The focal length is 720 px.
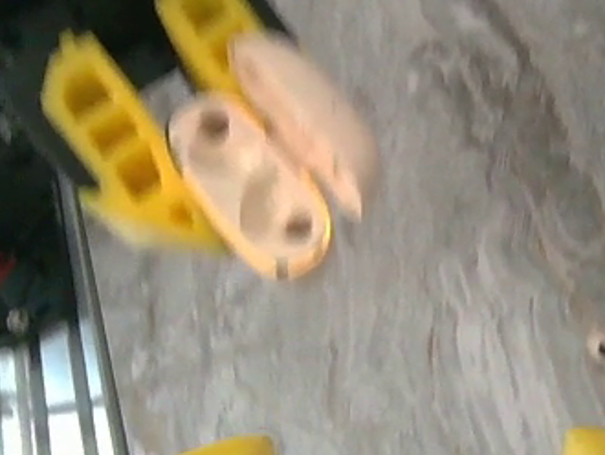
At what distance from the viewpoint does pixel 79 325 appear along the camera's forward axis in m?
0.496

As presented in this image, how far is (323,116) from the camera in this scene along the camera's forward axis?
160 millimetres

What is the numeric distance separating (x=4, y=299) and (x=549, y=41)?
1.321 feet

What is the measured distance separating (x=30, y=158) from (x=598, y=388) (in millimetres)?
445

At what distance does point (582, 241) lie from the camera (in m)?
0.373

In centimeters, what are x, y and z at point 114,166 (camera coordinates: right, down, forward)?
(-4.5, -1.5, 18.4)

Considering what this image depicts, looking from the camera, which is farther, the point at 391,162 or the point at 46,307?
the point at 46,307

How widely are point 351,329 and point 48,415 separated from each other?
20.0cm

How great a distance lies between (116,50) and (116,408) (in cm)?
28.9

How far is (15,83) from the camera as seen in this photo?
184 mm

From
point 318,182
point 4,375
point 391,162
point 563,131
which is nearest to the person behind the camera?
point 318,182

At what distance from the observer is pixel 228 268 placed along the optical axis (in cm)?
46.7

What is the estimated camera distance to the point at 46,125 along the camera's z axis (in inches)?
7.20

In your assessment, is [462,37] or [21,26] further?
[462,37]

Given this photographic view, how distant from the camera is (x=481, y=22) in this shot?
0.481m

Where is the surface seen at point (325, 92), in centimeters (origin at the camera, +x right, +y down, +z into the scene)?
(0.5, -3.1, 16.2)

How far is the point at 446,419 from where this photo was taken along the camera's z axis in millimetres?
360

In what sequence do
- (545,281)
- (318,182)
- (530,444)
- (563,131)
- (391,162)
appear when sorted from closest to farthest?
1. (318,182)
2. (530,444)
3. (545,281)
4. (563,131)
5. (391,162)

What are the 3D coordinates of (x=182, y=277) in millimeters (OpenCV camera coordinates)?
(-75, 32, 479)

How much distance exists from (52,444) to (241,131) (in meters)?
0.342

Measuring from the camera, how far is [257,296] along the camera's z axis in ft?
1.465

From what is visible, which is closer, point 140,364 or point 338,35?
point 140,364

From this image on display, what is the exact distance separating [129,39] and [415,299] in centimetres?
23.6
